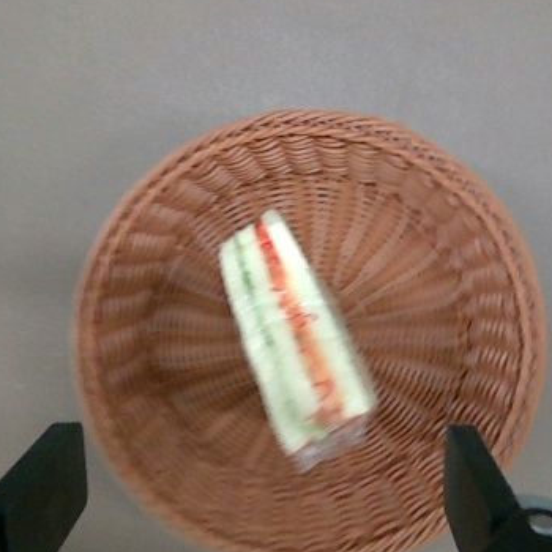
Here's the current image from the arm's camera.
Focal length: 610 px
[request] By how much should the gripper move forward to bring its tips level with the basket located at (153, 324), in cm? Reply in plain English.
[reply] Looks like 24.9 cm.
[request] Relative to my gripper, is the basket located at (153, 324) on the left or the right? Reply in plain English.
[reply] For the basket located at (153, 324), it's left.
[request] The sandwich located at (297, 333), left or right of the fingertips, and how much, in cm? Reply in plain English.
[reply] That's 0.3 cm to the right.
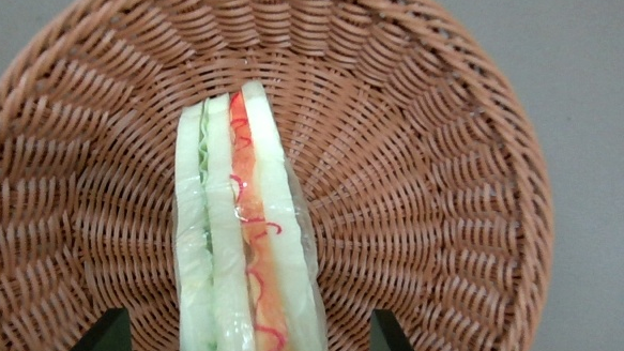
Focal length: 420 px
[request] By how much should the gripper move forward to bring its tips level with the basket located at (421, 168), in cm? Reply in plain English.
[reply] Looks like 8.7 cm.
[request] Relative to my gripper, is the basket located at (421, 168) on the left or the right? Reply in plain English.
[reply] For the basket located at (421, 168), it's right.
